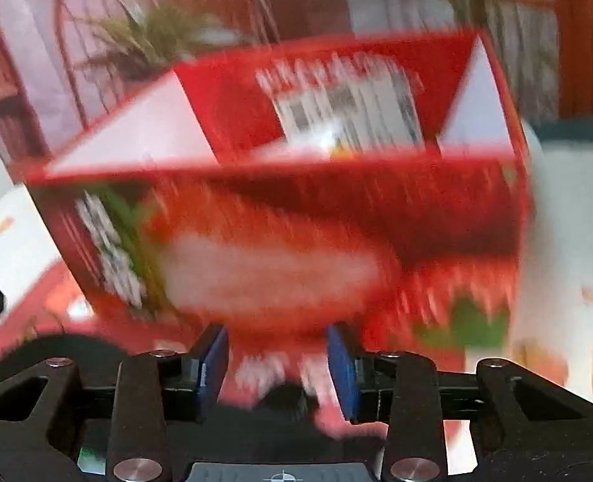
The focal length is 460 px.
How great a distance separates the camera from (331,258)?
241 mm

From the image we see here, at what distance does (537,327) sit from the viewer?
10.15 inches

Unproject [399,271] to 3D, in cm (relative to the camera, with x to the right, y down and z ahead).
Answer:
(5.2, 1.5, 23.3)

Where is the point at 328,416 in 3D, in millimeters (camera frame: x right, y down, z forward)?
(18, 95, 244)

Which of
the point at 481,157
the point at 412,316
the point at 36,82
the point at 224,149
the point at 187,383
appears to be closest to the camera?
the point at 187,383

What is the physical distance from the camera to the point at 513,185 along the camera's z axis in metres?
0.186

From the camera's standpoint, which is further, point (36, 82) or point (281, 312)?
point (36, 82)

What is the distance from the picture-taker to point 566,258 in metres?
0.296

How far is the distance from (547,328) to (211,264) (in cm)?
20.6

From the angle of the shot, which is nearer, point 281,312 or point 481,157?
point 481,157

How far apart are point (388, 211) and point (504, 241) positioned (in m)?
0.057

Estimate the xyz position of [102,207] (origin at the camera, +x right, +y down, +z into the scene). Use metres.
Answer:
(-0.118, -0.020, 0.271)

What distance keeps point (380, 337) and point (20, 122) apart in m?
0.914

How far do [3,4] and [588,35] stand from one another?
38.44 inches

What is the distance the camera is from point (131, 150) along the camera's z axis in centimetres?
38.3

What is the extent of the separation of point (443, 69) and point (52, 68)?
0.718 metres

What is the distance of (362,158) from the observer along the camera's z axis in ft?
0.661

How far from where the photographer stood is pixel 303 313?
0.274 metres

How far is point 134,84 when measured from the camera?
29.05 inches

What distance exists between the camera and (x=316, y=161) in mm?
209

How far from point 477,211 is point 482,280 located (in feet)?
0.136

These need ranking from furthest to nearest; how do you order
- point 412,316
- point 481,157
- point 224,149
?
point 224,149 > point 412,316 > point 481,157

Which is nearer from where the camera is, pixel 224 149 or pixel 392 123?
pixel 392 123
